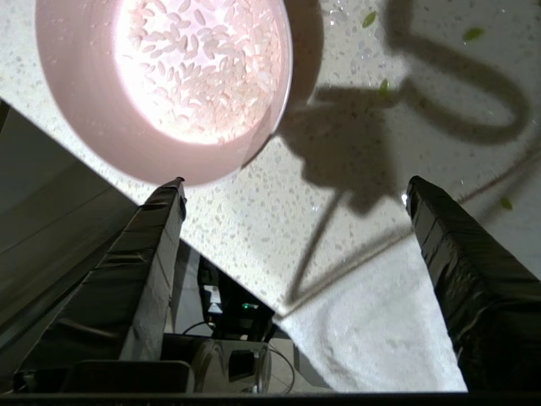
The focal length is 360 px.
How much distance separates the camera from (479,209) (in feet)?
0.667

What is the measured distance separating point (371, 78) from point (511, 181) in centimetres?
9.4

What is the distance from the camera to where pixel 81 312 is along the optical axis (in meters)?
0.072

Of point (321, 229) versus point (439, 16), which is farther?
point (321, 229)

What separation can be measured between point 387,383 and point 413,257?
0.104 m

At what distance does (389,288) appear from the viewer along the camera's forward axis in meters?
0.233

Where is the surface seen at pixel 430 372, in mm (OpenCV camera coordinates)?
(111, 118, 250)

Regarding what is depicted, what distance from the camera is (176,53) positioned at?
207mm

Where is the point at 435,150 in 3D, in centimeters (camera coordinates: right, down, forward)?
(9.1, -2.8, 19.9)

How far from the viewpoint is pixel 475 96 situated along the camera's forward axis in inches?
7.26

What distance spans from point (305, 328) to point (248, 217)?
9.1 cm

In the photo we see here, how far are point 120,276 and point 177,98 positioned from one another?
15.9 centimetres

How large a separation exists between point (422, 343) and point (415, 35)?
0.192 meters

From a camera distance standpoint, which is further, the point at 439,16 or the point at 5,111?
the point at 5,111

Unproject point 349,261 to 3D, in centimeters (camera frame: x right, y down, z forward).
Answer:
(5.1, 3.9, 23.7)

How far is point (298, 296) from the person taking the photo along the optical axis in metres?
0.257

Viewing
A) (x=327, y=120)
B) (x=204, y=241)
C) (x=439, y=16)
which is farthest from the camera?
(x=204, y=241)

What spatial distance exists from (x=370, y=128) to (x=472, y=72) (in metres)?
0.056

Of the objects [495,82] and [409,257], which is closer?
[495,82]

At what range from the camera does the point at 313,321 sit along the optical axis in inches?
10.06

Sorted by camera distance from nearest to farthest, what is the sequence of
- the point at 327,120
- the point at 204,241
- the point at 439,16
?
the point at 439,16 → the point at 327,120 → the point at 204,241

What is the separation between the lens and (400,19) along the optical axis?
180 mm

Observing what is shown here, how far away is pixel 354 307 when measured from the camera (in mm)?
244
